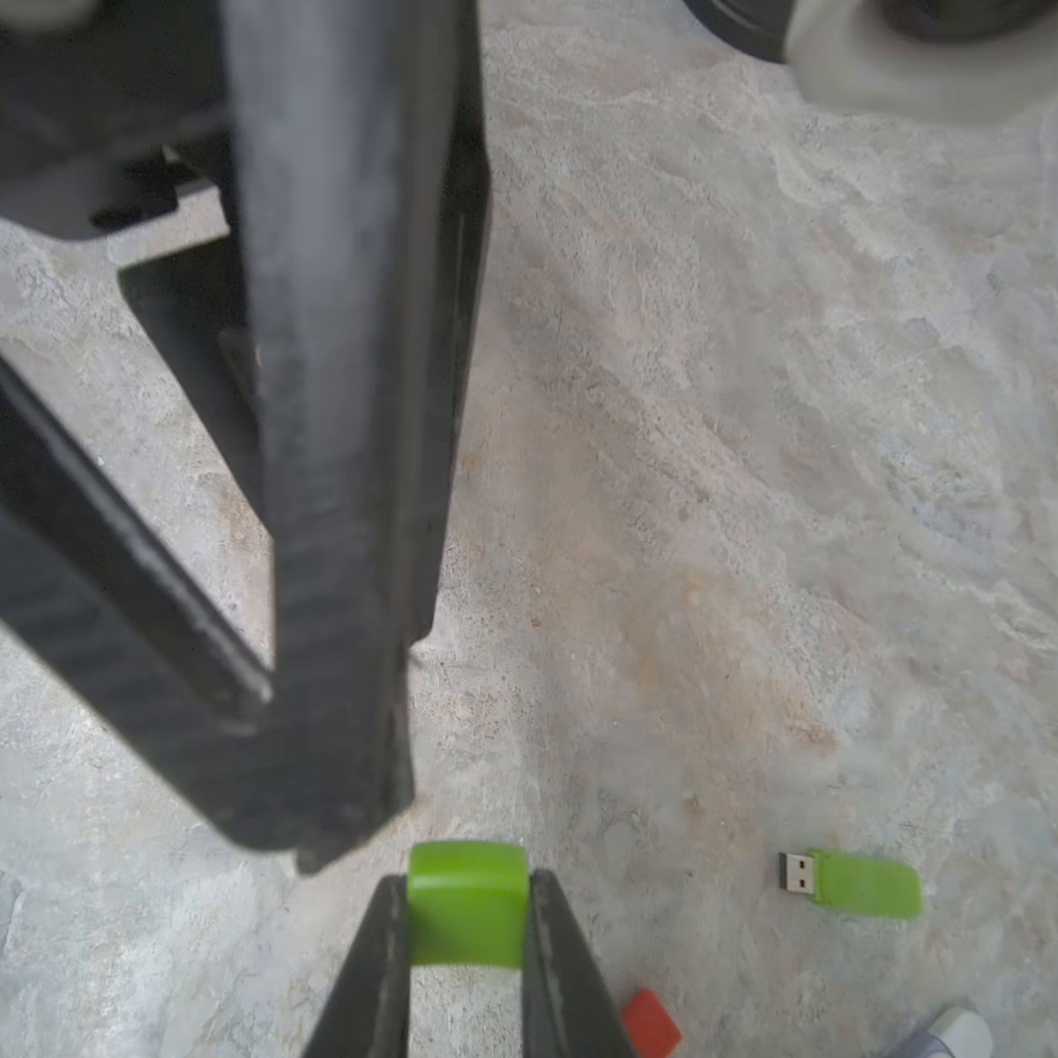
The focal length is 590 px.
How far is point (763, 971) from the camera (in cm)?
21.4
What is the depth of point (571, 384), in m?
0.27
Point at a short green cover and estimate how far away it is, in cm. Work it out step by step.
Pixel: (467, 898)
Opposite edges: (408, 902), (528, 906)
Size in the image = √((528 − 408)² + (906 − 902)²) = 120 px
True size ≈ 1.7 cm
Depth = focal length × true size / size in the image = 590 × 1.7 / 120 = 8.4 cm
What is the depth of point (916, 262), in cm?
32.3
